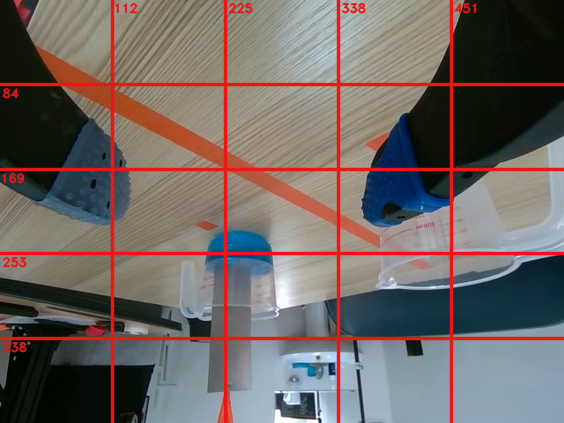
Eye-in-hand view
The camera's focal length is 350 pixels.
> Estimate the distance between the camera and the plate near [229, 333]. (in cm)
It's 35.2cm away.
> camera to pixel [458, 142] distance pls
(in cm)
That's 7.5cm.
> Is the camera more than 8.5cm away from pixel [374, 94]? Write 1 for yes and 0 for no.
1
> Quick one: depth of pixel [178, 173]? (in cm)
It's about 28.9cm away.
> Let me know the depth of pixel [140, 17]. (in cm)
Depth: 16.5cm.
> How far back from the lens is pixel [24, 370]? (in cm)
Estimated at 86.2cm.
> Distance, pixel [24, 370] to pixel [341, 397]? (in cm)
My estimate is 203.0cm.
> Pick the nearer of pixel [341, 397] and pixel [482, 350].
The nearer one is pixel [482, 350].
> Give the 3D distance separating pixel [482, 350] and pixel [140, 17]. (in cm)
Somewhere around 236.2cm.
